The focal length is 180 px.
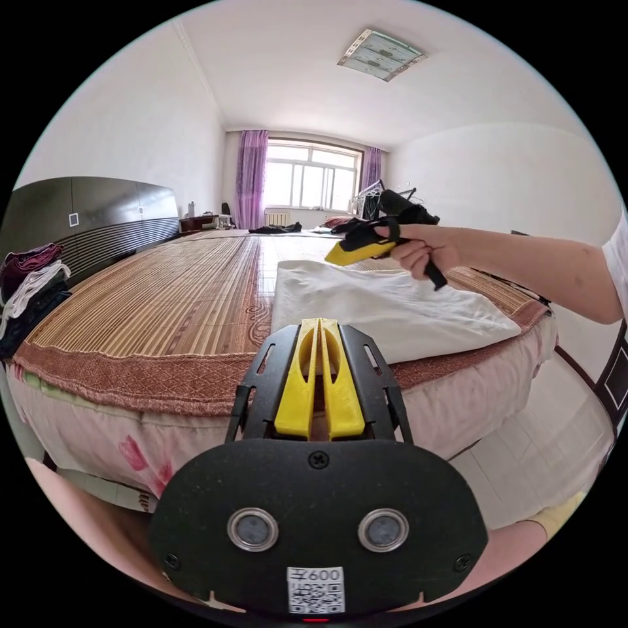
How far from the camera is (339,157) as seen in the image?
14.683ft

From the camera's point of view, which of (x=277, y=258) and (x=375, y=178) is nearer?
(x=277, y=258)

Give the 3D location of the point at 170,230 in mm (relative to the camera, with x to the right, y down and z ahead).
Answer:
(-2195, -1330, 2024)

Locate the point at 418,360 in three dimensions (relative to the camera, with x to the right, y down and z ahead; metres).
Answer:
(0.152, 0.060, 0.254)

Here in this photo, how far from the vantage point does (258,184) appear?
419.5cm

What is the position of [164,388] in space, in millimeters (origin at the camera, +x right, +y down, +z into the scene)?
(-183, 82, 166)

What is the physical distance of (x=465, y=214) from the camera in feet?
8.188

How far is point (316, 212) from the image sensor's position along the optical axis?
203.93 inches

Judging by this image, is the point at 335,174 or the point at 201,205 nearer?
the point at 201,205

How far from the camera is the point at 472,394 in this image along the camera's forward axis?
231 mm

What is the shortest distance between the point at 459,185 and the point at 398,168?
2.464m

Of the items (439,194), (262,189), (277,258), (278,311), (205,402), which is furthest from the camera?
(262,189)

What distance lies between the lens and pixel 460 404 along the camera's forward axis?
221 millimetres

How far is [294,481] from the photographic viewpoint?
0.134ft

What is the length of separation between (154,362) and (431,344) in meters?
0.416

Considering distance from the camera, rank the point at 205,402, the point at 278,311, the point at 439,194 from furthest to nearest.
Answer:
the point at 439,194 → the point at 278,311 → the point at 205,402

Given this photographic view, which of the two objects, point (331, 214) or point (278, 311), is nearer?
point (278, 311)

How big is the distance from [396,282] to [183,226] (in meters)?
3.484

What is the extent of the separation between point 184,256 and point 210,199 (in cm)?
422.7

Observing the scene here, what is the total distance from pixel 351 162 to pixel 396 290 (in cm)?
657.5

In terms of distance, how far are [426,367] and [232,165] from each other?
621.7 cm

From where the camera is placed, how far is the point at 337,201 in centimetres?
520.9

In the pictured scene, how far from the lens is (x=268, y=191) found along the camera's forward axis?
4625 mm
